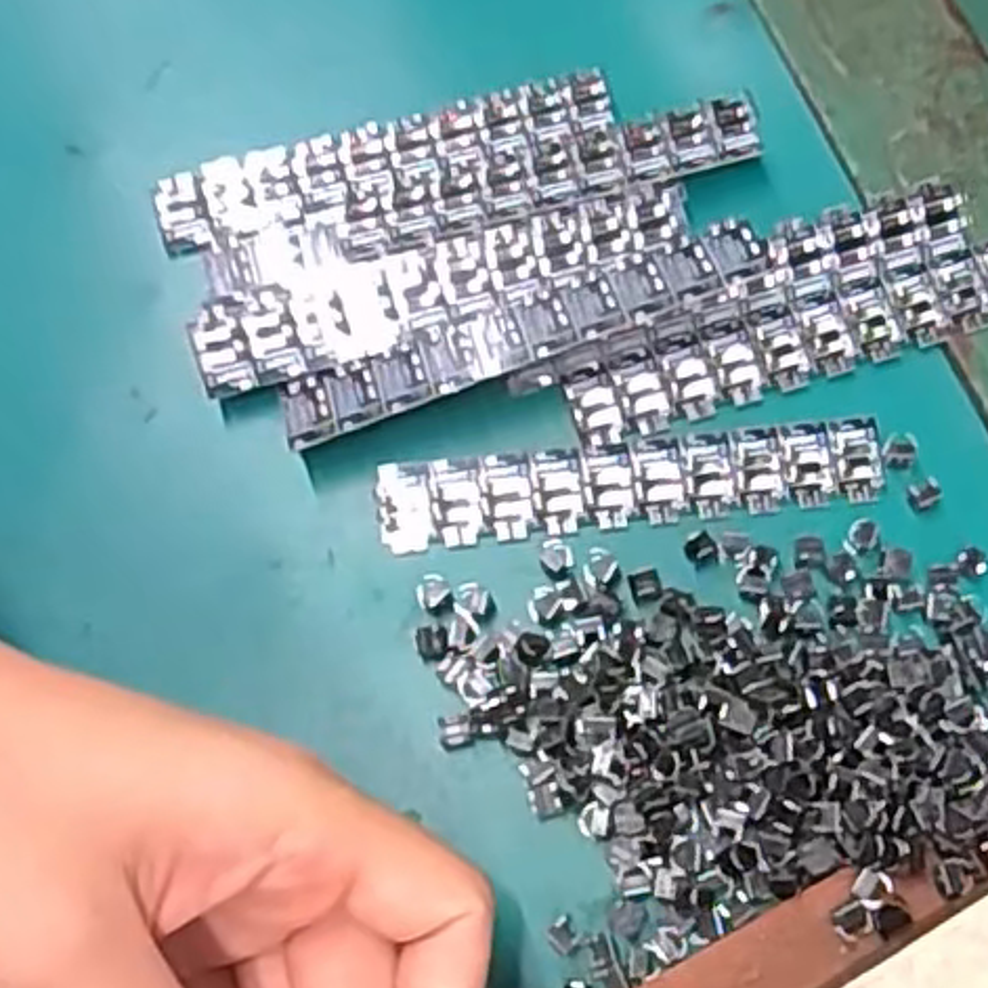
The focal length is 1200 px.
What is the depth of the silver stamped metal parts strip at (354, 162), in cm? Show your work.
Edge pixels: (155, 217), (611, 97)
True span ~ 11.1 cm
Span in pixels = sqrt((611 - 155)**2 + (217 - 97)**2) = 472 px
Distance from the camera = focal length * true span / span in pixels = 1200 * 11.1 / 472 = 28.2 cm
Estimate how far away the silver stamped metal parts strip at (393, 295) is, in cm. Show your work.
Edge pixels: (189, 336), (679, 188)
True span ~ 11.5 cm
Span in pixels = sqrt((679 - 189)**2 + (336 - 188)**2) = 512 px
Distance from the camera = focal length * true span / span in pixels = 1200 * 11.5 / 512 = 27.0 cm
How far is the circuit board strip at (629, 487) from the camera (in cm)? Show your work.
Edge pixels: (374, 513), (885, 461)
True span ~ 11.2 cm
Span in pixels = sqrt((885 - 374)**2 + (513 - 461)**2) = 514 px
Distance from the camera = focal length * true span / span in pixels = 1200 * 11.2 / 514 = 26.1 cm
